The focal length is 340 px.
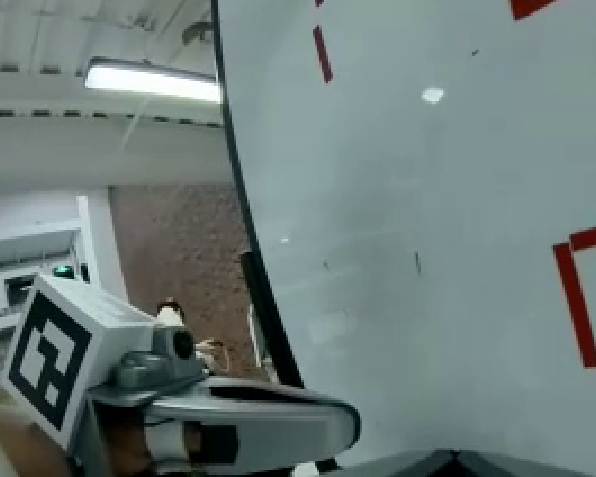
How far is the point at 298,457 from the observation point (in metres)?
0.158

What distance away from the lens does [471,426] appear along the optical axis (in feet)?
0.726

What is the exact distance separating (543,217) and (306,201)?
244 mm

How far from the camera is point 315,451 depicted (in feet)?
0.523

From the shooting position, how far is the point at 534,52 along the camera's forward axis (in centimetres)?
15.5

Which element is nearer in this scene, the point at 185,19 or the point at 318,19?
the point at 318,19

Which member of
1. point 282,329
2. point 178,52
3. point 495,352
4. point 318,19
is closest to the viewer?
point 495,352

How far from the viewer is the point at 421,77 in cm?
22.8

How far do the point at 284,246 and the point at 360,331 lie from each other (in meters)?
0.145

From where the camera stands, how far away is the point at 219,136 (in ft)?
12.323

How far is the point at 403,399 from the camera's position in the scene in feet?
0.930

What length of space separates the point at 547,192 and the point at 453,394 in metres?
0.176

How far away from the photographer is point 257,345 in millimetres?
3184

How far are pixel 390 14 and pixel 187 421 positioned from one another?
30.0 centimetres

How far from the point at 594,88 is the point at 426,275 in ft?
0.562

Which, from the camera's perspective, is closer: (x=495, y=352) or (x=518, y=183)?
(x=518, y=183)

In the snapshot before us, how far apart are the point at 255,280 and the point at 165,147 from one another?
332.1 centimetres

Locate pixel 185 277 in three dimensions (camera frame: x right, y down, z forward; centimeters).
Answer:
(-153.0, 50.0, 494.5)

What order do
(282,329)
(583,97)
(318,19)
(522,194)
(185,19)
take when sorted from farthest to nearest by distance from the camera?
(185,19) > (282,329) > (318,19) > (522,194) > (583,97)

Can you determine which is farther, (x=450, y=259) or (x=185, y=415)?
(x=450, y=259)

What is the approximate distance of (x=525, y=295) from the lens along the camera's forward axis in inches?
6.85

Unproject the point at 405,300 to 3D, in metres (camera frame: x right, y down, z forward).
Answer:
(0.084, 0.050, 0.264)

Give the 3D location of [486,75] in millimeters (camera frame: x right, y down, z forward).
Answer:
(107, -108, 183)
